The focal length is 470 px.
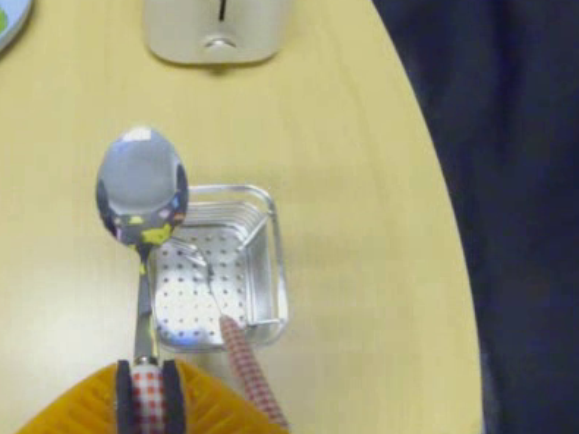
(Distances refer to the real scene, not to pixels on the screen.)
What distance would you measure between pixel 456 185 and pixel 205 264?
78.6 centimetres

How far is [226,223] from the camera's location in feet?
1.152

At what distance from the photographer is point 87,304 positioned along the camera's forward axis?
316mm

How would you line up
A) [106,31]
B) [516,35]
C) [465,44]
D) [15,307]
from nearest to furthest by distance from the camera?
[15,307]
[106,31]
[516,35]
[465,44]

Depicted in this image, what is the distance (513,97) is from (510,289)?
15.93 inches

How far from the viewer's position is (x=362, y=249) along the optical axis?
380 mm

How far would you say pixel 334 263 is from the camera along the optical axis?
0.370 m

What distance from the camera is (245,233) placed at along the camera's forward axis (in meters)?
0.349

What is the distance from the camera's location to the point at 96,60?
1.266 ft

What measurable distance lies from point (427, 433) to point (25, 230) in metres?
0.372

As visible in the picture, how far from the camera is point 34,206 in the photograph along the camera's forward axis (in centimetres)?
33.0

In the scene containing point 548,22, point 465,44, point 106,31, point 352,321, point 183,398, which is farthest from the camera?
point 465,44

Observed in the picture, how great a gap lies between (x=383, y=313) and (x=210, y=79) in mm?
274

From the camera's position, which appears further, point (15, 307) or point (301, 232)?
point (301, 232)

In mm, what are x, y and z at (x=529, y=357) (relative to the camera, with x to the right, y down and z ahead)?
(433, 283, 704)

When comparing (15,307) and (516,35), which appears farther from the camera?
(516,35)

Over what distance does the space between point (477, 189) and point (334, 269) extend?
67.1 cm

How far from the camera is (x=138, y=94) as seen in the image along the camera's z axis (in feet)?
1.263

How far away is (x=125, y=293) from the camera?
32.6 cm

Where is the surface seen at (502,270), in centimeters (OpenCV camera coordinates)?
(43.7, 13.2, 88.2)

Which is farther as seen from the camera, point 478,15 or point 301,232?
point 478,15

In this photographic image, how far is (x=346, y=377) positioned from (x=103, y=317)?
187 millimetres

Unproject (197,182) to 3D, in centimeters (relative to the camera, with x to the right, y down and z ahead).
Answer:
(-7.3, -3.1, 36.8)
